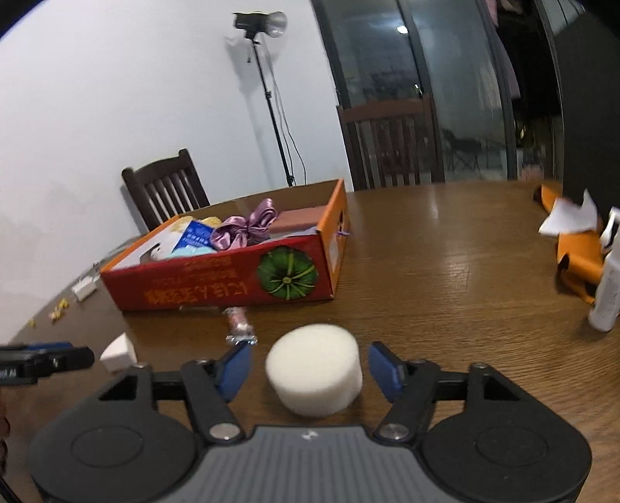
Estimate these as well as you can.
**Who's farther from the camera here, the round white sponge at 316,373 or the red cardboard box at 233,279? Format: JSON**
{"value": "red cardboard box"}

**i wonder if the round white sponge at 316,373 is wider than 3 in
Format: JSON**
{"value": false}

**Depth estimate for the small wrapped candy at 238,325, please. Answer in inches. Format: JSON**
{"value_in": 9.8}

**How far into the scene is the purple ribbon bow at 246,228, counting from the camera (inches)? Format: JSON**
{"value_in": 17.2}

